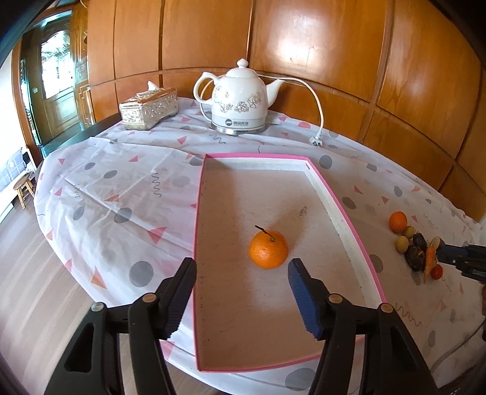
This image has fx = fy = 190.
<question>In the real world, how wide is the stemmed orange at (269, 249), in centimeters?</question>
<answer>about 4.0 cm</answer>
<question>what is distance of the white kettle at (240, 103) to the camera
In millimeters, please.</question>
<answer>about 381 mm</answer>
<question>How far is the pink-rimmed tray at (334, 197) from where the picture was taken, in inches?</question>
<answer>about 9.7 in</answer>
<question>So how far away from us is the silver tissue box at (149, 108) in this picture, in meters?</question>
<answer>about 0.425 m</answer>
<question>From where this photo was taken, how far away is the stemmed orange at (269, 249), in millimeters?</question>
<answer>about 174 mm</answer>
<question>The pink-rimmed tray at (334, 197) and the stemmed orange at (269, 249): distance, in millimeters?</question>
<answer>about 143 mm</answer>
